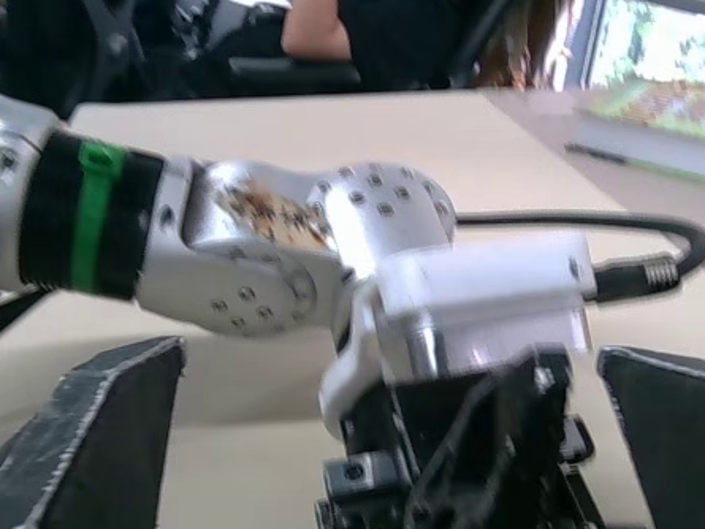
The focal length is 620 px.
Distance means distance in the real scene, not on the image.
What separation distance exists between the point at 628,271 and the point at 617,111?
392 millimetres

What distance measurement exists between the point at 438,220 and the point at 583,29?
129.5cm

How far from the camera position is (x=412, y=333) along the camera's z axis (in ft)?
0.392

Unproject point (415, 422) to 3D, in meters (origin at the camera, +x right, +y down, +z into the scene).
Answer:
(0.014, 0.036, 0.138)

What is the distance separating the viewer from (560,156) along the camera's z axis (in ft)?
1.597

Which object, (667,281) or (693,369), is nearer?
(693,369)

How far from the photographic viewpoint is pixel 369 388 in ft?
0.530

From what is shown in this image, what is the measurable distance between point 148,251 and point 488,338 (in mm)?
123

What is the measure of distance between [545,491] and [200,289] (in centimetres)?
14.9

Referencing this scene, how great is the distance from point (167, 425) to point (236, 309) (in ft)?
0.388

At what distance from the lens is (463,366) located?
0.118 meters

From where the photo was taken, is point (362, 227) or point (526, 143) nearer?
point (362, 227)

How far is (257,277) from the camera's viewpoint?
8.10 inches

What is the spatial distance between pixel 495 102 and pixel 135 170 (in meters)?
0.478

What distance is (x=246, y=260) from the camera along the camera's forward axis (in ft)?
0.671

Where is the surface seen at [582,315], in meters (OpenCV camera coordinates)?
(0.045, 0.010, 0.121)

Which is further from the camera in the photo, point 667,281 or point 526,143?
point 526,143

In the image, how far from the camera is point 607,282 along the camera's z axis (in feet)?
0.440

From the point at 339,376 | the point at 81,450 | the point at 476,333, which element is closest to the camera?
the point at 81,450

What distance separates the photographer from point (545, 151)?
496mm

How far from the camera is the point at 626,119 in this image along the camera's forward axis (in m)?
0.467

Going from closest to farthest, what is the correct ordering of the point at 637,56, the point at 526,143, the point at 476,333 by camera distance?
the point at 476,333, the point at 526,143, the point at 637,56

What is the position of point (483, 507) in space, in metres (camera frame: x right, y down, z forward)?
(0.018, 0.033, 0.082)
